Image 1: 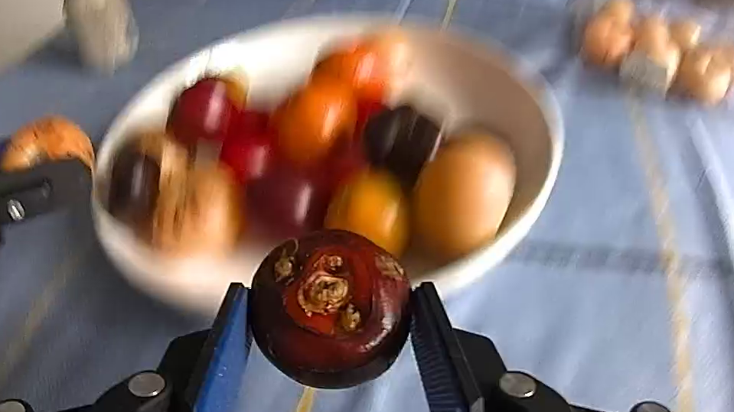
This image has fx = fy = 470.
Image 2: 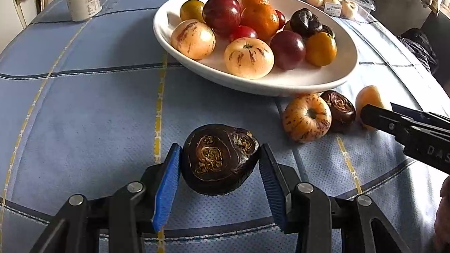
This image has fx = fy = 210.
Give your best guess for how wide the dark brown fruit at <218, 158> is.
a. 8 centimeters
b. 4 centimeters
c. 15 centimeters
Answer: b.
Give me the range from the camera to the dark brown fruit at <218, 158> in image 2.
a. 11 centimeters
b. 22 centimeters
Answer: a.
